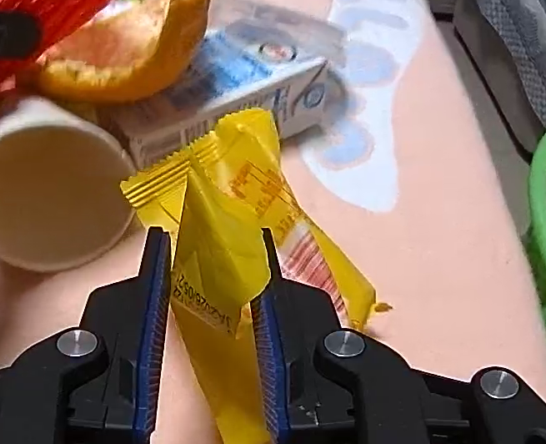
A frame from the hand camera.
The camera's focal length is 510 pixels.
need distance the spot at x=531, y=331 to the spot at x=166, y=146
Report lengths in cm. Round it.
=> Around 18 cm, point to point.
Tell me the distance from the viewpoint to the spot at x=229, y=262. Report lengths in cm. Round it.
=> About 12 cm.
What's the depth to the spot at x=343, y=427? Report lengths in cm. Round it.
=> Around 7 cm.
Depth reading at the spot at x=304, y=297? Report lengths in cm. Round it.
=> 10 cm from the camera.
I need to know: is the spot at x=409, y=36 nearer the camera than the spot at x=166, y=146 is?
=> No
